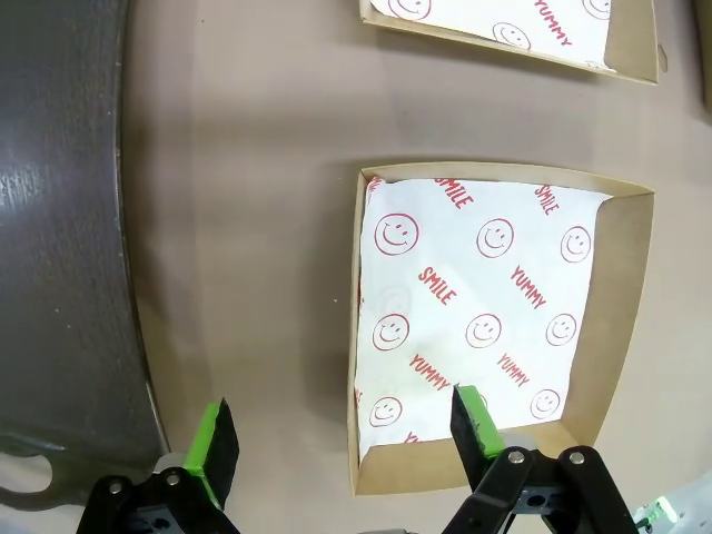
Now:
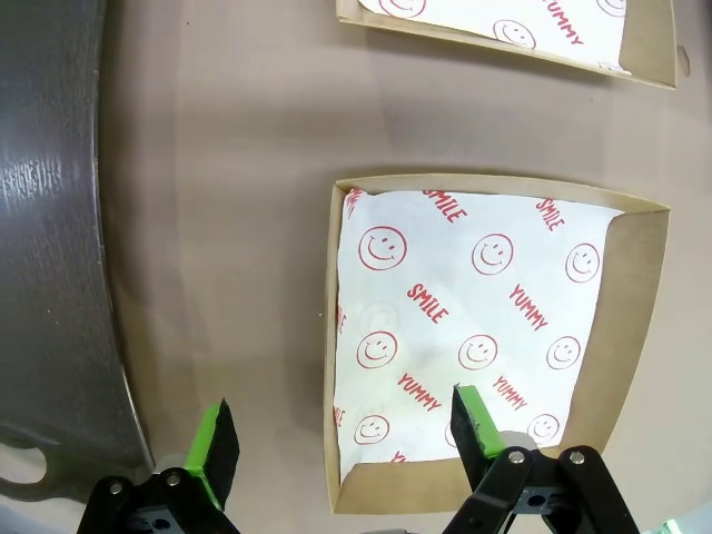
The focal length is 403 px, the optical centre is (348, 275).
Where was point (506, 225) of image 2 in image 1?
[507, 210]
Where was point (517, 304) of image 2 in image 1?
[518, 284]
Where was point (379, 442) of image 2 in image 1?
[393, 423]
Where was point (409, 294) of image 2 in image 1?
[421, 277]
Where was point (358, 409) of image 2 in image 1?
[374, 391]
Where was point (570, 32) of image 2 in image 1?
[560, 34]
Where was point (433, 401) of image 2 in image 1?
[442, 380]
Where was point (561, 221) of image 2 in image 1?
[556, 206]
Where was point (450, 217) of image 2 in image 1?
[457, 203]
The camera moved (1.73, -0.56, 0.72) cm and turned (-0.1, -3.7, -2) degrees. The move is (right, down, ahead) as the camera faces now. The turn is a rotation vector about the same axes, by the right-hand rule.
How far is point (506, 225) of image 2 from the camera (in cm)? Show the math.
Same point in image 1: (507, 210)
Lens distortion: too large to triangulate
Depth by eye ≈ 15.2 cm
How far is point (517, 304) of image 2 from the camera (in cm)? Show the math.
Same point in image 1: (518, 284)
Lens distortion: too large to triangulate
Depth by eye ≈ 16.5 cm
